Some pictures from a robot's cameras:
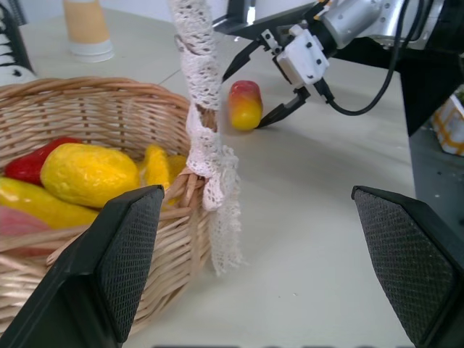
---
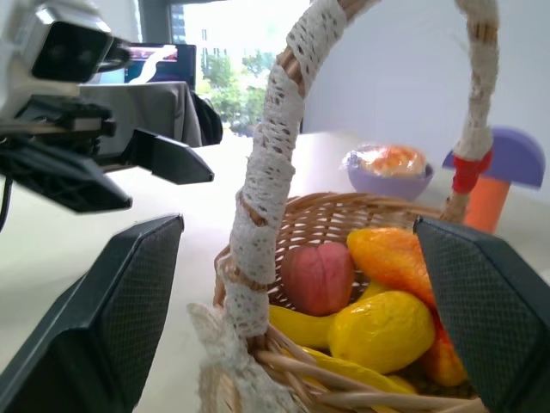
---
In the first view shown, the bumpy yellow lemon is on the left.
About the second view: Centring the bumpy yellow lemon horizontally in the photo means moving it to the left.
